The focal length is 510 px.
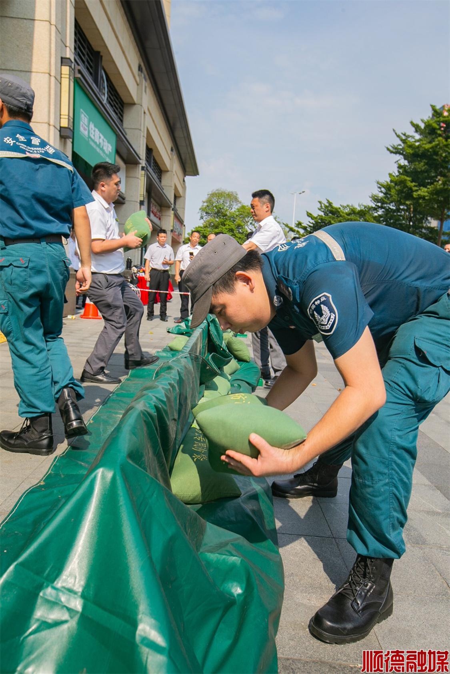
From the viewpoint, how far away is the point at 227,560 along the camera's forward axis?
1609mm

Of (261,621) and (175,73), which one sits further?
(175,73)

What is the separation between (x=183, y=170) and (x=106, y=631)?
144 ft

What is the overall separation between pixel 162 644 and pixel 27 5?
950cm

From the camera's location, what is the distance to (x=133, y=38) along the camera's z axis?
16172 mm

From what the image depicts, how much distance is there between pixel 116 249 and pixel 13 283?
203 centimetres

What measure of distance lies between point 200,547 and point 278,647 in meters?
0.43

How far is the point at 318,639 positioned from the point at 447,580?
0.77m

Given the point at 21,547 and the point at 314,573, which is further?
the point at 314,573

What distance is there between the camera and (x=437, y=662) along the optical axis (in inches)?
67.1

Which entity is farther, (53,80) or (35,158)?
(53,80)

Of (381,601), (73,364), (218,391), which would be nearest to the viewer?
(381,601)

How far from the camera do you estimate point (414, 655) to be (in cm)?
173

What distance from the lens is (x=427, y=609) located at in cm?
197

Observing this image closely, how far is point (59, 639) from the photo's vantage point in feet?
3.80

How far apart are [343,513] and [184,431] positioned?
0.99 metres

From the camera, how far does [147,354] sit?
6.27 metres

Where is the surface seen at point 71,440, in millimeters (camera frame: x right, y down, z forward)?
(-893, 600, 2947)

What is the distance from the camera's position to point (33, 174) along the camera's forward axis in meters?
2.99

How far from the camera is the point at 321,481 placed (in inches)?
112

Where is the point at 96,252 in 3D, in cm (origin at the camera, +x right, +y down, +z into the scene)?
(-120, -79, 476)

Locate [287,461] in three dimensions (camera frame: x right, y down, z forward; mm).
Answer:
(205, 412, 1677)

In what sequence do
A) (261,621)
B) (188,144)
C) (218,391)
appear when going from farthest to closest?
(188,144) > (218,391) > (261,621)
